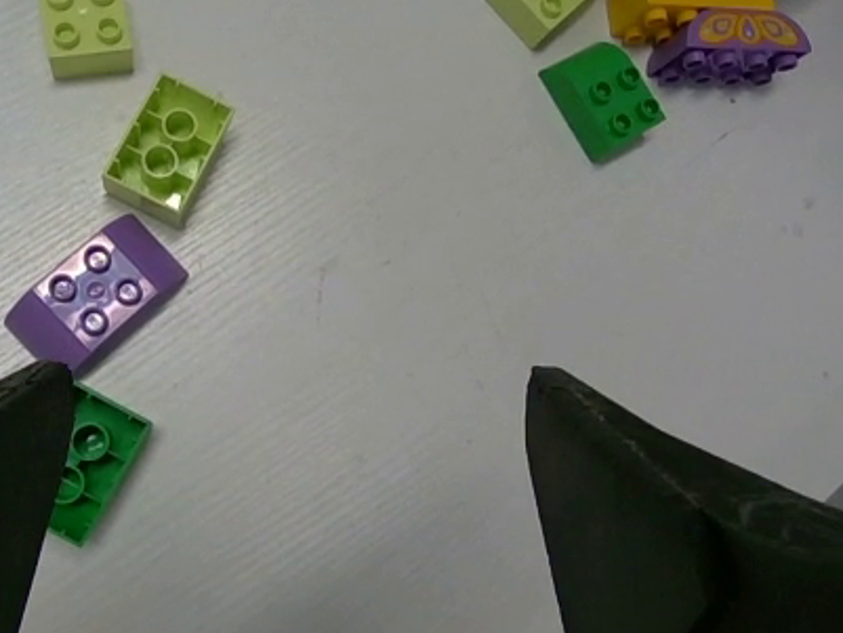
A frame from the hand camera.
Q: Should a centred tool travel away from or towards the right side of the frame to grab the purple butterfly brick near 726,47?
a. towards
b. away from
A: a
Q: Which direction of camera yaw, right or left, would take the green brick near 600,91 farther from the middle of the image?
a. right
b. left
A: b
